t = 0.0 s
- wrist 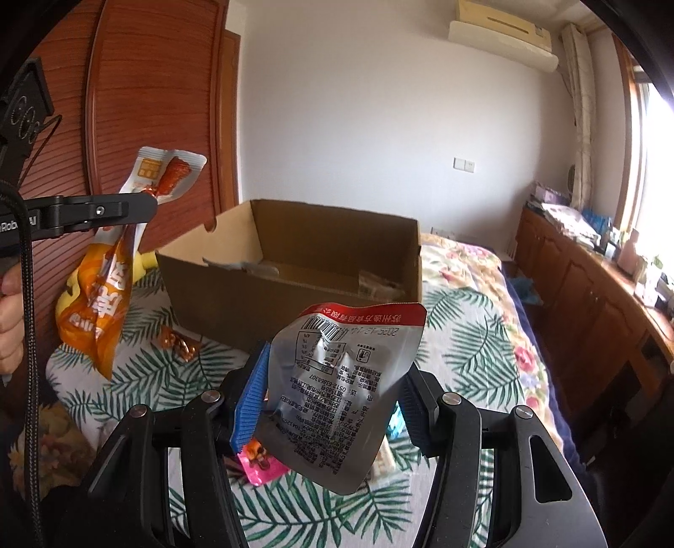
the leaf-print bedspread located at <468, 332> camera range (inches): 13.6
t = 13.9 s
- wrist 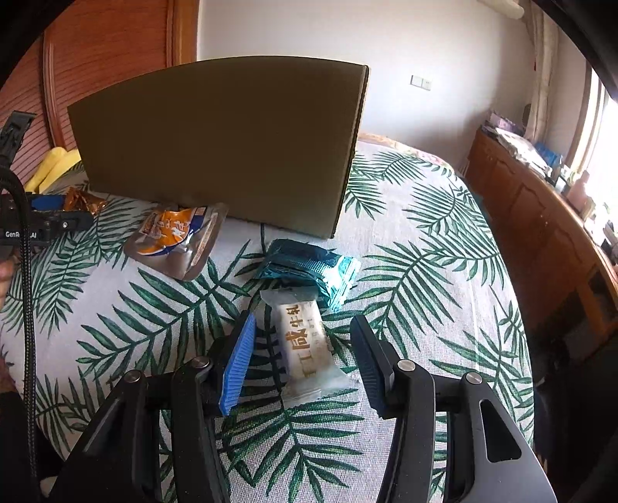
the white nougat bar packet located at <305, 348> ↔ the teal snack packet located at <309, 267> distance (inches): 1.9
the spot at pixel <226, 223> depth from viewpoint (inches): 7.1
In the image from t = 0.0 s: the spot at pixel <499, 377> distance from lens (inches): 10.6
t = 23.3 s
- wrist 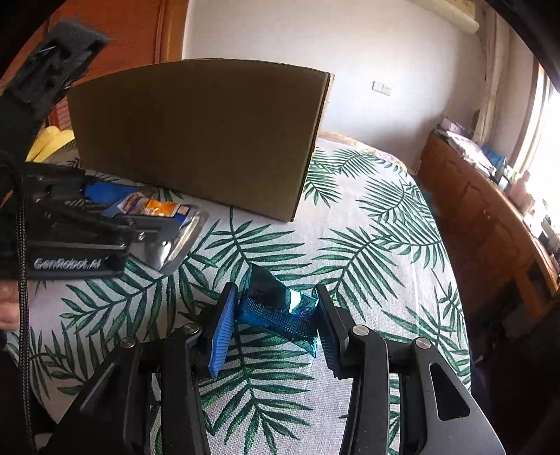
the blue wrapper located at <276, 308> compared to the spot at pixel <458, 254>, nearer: blue wrapper located at <276, 308>
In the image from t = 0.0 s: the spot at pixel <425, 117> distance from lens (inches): 61.4
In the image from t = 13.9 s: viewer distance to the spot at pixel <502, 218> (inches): 42.4
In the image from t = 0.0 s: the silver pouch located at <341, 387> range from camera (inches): 3.5
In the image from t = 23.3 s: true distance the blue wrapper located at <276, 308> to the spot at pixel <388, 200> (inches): 8.4
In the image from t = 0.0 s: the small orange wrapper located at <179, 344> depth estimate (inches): 11.2
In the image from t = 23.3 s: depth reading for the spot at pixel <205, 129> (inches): 5.5
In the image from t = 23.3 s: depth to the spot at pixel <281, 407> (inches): 3.2
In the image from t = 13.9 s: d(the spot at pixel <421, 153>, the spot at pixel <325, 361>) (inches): 51.3
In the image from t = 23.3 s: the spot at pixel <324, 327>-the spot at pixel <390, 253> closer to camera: spot at pixel <324, 327>
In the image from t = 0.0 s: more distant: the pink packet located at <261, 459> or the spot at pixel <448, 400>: pink packet located at <261, 459>
